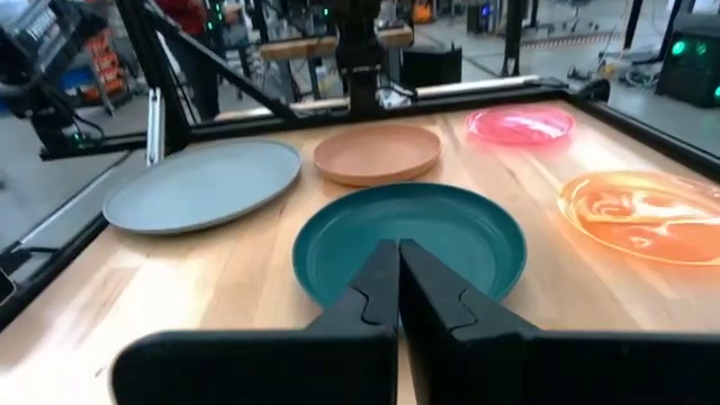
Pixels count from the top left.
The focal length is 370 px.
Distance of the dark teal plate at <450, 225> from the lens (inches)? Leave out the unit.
14.6
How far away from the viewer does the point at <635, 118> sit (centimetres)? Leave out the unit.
51.2
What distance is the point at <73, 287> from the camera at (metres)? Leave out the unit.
0.361
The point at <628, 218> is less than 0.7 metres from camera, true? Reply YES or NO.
YES.
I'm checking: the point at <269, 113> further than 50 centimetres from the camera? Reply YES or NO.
YES.
